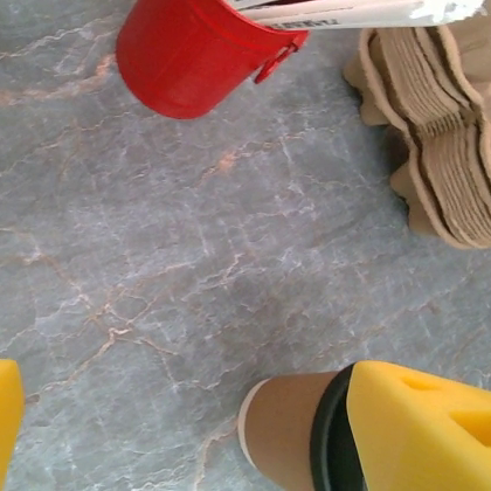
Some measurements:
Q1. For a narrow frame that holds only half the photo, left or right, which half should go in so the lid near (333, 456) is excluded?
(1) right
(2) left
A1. 2

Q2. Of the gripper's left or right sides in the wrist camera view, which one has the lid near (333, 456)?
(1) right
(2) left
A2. 1

